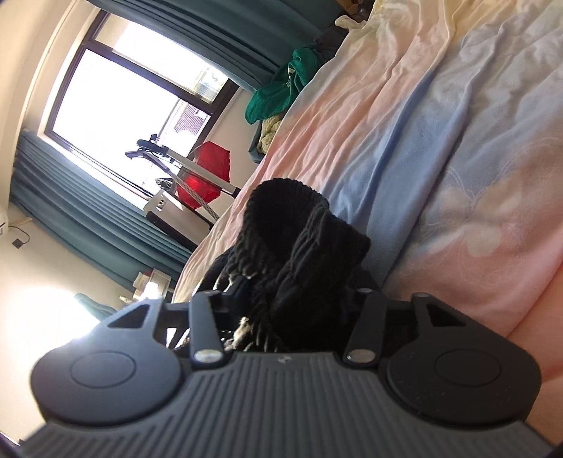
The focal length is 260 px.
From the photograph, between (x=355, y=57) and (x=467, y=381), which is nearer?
(x=467, y=381)

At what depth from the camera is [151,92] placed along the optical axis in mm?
1586

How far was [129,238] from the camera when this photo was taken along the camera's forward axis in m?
1.77

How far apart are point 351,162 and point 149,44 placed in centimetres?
192.7

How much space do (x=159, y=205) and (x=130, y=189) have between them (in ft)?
2.96

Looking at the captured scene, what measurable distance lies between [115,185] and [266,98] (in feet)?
4.18

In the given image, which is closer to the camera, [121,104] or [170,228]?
[170,228]

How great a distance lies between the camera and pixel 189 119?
5.661 ft

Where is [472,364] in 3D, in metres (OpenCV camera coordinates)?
(0.045, 0.036, 0.045)

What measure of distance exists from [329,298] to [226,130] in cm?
175.7

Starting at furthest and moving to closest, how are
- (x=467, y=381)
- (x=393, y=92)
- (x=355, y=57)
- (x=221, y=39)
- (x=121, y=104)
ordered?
1. (x=121, y=104)
2. (x=221, y=39)
3. (x=355, y=57)
4. (x=393, y=92)
5. (x=467, y=381)

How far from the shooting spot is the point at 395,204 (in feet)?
0.67

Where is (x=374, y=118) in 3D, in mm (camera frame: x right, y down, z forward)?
(119, -136, 326)

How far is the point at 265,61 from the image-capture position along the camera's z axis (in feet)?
4.68

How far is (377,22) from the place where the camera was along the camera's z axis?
1.493ft

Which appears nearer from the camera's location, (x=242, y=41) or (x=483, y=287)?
(x=483, y=287)

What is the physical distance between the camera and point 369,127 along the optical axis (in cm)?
32.7

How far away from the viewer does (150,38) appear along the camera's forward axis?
1369mm

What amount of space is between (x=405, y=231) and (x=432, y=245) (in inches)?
1.14

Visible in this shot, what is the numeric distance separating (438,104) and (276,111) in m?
1.29

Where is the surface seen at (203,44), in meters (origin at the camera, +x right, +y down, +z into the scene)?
(-0.512, -1.076, 1.307)

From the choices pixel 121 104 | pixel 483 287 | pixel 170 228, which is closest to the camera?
pixel 483 287

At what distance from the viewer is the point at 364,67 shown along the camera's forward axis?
1.425ft
